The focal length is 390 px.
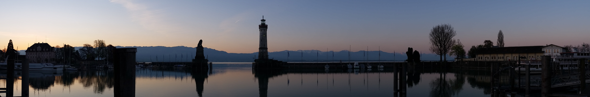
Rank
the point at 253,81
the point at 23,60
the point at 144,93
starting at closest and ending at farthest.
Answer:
the point at 23,60
the point at 144,93
the point at 253,81

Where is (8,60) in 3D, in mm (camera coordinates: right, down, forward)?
(-13283, 552, 17140)

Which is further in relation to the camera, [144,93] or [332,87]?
[332,87]

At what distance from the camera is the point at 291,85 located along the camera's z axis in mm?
39275

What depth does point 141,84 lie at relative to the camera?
39.1 m

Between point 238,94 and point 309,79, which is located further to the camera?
point 309,79

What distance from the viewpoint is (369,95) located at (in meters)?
28.7

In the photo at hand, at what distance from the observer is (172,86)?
37412 mm

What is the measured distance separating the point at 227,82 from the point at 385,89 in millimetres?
19039

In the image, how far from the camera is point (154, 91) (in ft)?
104

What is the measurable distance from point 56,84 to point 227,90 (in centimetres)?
1813

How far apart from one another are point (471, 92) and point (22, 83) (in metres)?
29.2

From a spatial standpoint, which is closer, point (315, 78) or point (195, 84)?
point (195, 84)

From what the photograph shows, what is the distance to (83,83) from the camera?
38.8 meters

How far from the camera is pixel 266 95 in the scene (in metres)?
29.6

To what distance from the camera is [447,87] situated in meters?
37.2

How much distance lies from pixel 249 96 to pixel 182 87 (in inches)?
416

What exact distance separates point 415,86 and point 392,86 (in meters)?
2.33

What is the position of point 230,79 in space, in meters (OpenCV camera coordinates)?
(-8.81, 4.14, 52.12)

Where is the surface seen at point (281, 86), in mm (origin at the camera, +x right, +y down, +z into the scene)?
(-1327, 3724, 38024)

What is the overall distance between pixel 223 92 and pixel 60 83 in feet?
64.4

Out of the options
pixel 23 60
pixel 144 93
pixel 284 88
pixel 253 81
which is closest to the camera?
pixel 23 60

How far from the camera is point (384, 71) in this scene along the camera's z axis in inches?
3126
